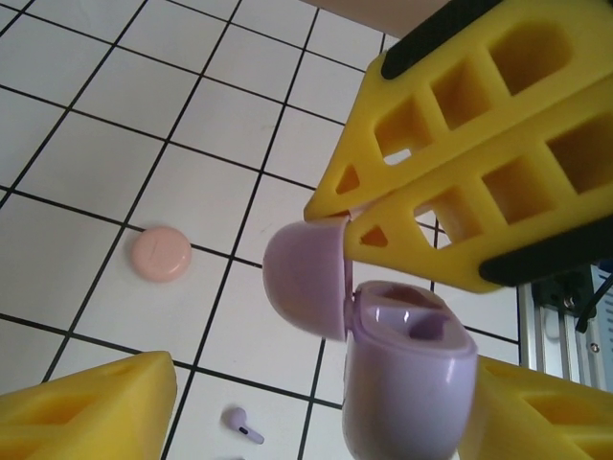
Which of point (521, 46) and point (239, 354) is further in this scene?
point (239, 354)

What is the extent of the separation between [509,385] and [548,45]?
0.060 m

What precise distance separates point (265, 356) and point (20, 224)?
0.236 m

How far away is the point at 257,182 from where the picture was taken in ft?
1.275

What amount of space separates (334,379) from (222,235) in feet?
0.539

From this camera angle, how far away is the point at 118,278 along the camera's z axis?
319mm

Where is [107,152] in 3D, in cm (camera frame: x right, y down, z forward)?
(-19.0, -7.7, 36.4)

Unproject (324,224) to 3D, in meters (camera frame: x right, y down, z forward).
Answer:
(0.004, -0.001, 0.072)

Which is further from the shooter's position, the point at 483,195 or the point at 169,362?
the point at 169,362

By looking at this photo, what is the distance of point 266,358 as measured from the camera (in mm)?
320

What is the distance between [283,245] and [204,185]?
0.323 meters

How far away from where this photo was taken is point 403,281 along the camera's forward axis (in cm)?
37.8

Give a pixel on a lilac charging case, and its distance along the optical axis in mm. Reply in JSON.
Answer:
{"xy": [407, 383], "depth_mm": 56}

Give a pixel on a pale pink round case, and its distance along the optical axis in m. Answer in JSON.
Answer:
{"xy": [161, 254], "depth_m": 0.315}

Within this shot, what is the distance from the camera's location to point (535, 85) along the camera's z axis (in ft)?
0.200

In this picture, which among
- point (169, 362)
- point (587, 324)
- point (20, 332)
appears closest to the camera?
point (169, 362)

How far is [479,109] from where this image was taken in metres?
0.069

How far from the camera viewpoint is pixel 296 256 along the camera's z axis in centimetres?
6.6

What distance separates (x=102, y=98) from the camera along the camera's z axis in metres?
0.387
